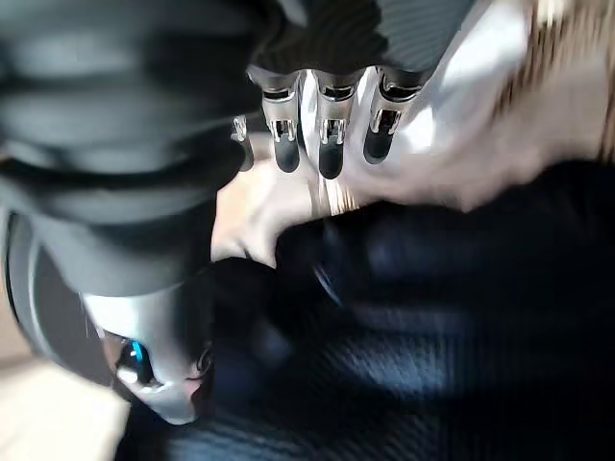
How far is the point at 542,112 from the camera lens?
163 millimetres

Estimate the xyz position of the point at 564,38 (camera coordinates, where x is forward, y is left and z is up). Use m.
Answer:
(0.144, -0.132, 0.100)

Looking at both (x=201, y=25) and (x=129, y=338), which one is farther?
(x=129, y=338)

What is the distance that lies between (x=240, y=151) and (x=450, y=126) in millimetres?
158

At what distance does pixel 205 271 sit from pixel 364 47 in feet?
0.20

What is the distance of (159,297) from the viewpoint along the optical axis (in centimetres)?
6.6

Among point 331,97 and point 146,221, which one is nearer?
point 146,221

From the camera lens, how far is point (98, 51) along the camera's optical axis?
39 millimetres

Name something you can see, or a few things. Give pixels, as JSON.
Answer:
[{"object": "dark cloth", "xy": [460, 289]}]

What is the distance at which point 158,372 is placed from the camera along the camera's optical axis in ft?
0.25

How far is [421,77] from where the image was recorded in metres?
0.09

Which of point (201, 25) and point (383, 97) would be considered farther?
point (383, 97)

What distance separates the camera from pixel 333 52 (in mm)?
67

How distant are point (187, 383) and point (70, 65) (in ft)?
0.24

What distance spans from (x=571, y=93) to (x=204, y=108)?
0.20m

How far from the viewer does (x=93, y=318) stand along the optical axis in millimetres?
69

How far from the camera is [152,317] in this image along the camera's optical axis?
6.9cm

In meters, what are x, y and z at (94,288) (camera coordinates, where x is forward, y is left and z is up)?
(0.063, 0.041, -0.009)
